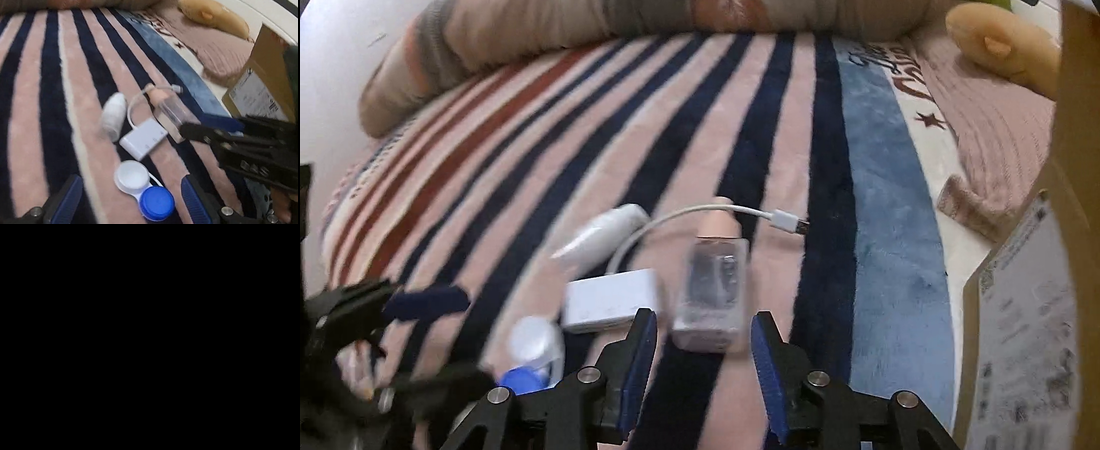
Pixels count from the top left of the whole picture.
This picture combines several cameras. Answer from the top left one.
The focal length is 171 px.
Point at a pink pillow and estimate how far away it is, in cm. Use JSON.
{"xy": [224, 57], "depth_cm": 32.2}
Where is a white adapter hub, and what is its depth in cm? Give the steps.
Pixel: (143, 142)
Edges: (134, 128), (154, 149)
Size in the image = √((154 − 134)² + (149 − 128)²) = 29 px
Real size ≈ 3.0 cm
Distance = focal length × real size ÷ size in the image = 171 × 3.0 ÷ 29 = 17.7 cm
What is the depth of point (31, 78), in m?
0.192
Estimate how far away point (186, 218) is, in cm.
14.5
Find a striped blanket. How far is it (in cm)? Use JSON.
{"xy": [27, 116], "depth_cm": 15.9}
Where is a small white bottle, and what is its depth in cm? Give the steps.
Pixel: (114, 116)
Edges: (101, 112), (124, 120)
Size in the image = √((124 − 101)² + (120 − 112)²) = 24 px
Real size ≈ 2.5 cm
Distance = focal length × real size ÷ size in the image = 171 × 2.5 ÷ 24 = 17.8 cm
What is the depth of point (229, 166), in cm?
10.8
